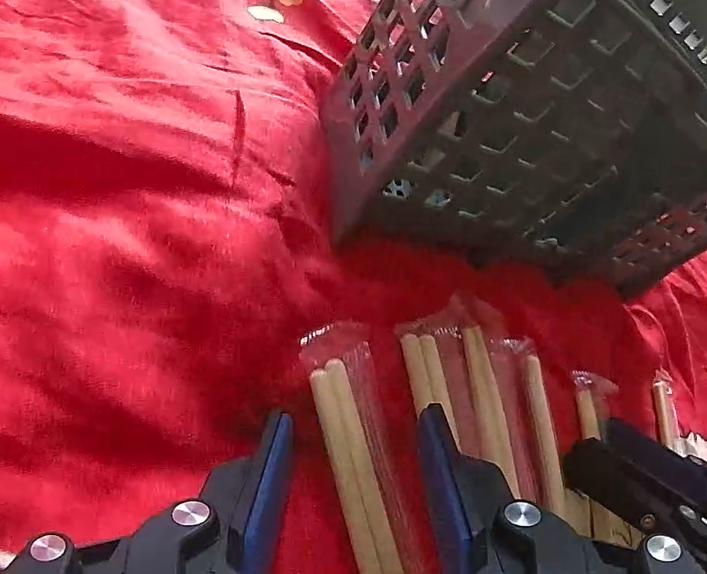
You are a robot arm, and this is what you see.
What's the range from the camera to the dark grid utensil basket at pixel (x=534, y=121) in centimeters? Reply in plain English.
The estimated depth of the dark grid utensil basket at pixel (x=534, y=121) from the camera is 11.2 cm.

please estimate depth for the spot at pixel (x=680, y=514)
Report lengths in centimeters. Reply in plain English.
From the viewpoint of this photo, the spot at pixel (x=680, y=514) is 10.7 cm away.

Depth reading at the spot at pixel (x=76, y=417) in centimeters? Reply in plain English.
The spot at pixel (x=76, y=417) appears at a camera distance of 8.8 cm.

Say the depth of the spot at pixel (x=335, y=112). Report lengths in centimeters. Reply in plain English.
The picture puts the spot at pixel (x=335, y=112) at a depth of 16.4 cm.

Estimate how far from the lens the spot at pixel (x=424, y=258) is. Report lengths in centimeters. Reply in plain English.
From the lens, the spot at pixel (x=424, y=258) is about 15.9 cm away.

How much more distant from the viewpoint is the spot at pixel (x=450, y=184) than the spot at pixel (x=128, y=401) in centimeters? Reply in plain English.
The spot at pixel (x=450, y=184) is more remote from the camera than the spot at pixel (x=128, y=401) by 4.0 cm.

